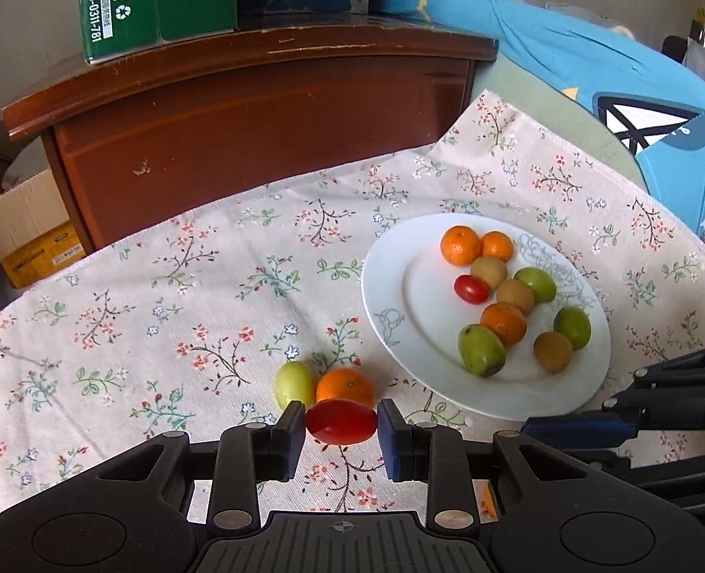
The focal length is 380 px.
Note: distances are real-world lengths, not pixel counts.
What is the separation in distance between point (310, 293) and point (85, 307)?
185 mm

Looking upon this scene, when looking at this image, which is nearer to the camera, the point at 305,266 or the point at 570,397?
the point at 570,397

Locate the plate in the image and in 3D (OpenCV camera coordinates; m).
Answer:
[394,293], at (0.029, 0.004, 0.264)

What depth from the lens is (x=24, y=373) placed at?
0.643 ft

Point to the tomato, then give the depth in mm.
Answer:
(340,420), 136 mm

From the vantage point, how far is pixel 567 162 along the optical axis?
1.101ft

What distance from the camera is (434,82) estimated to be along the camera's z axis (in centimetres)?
37.1

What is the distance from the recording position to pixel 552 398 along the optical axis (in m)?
0.21

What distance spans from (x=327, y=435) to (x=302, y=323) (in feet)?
0.41

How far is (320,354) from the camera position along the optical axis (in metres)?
0.24

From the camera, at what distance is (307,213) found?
0.33 m

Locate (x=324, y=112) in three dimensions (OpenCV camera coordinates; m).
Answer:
(-0.025, -0.166, 0.330)

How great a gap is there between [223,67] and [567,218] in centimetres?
36.4

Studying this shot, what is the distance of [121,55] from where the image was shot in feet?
0.62

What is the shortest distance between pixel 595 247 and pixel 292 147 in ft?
1.06

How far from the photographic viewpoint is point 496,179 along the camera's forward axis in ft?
1.36

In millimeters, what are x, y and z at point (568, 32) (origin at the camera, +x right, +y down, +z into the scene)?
(224, -270, 279)

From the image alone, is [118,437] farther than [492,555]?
Yes

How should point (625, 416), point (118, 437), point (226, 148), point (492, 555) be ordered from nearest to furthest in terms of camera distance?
1. point (492, 555)
2. point (625, 416)
3. point (118, 437)
4. point (226, 148)
